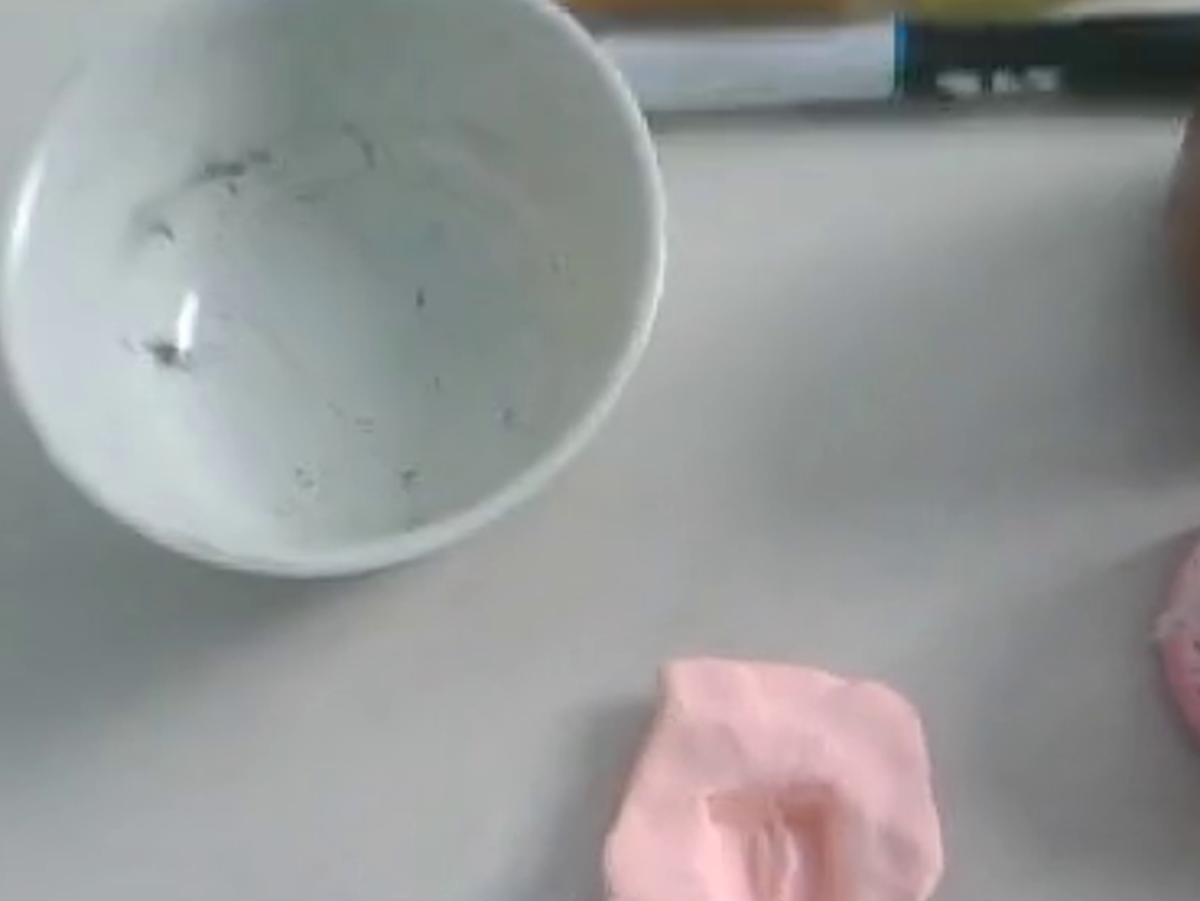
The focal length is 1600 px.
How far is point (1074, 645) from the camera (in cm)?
32.2
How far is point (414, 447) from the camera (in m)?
0.339
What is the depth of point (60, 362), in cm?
31.0
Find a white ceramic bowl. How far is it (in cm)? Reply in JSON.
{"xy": [333, 252], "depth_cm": 34.9}
